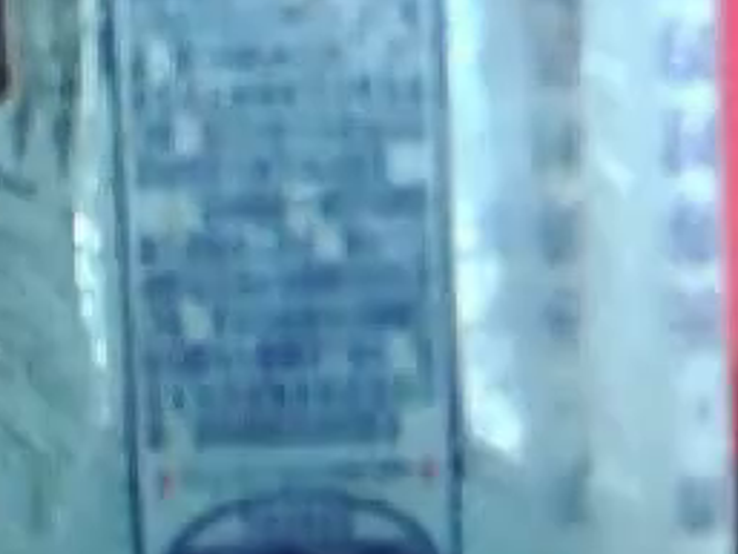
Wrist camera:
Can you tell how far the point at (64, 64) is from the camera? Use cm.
Approx. 6.3 centimetres.
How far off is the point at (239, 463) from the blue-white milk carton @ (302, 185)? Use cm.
Approx. 1.4 centimetres.
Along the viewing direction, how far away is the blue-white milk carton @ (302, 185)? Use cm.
Approx. 6.5 centimetres.
